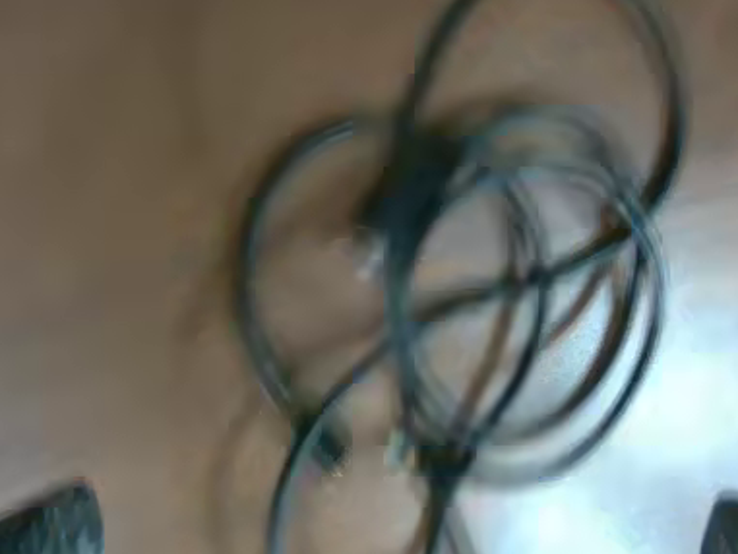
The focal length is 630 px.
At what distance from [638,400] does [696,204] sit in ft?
0.29

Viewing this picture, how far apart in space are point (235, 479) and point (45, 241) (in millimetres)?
99

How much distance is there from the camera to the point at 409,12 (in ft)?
0.68

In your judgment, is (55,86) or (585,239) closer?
(55,86)

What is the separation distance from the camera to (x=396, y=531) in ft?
0.80

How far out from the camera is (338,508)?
234 millimetres

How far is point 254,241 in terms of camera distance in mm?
205

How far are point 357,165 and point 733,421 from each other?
0.22 meters

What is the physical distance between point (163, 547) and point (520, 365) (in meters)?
0.14

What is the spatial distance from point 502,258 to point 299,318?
78 mm

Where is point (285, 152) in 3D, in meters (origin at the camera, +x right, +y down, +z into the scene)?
(-0.026, -0.040, 0.205)

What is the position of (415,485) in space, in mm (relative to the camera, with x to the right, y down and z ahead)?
(18, 81, 241)

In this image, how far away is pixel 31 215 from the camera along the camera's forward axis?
189 mm

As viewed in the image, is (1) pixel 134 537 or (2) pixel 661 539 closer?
(1) pixel 134 537

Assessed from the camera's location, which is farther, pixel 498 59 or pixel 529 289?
pixel 529 289

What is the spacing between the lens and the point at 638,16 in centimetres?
23.1

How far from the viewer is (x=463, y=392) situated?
0.786 feet

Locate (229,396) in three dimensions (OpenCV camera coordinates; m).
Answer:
(-0.046, 0.040, 0.214)

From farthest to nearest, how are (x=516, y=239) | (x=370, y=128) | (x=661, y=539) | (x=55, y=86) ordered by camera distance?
(x=661, y=539) → (x=516, y=239) → (x=370, y=128) → (x=55, y=86)

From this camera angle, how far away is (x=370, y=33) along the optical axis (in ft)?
0.67

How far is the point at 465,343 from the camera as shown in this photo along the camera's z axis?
23.6 centimetres

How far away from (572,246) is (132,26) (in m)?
0.17

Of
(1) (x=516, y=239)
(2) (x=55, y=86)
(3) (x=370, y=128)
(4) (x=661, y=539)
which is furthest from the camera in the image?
(4) (x=661, y=539)
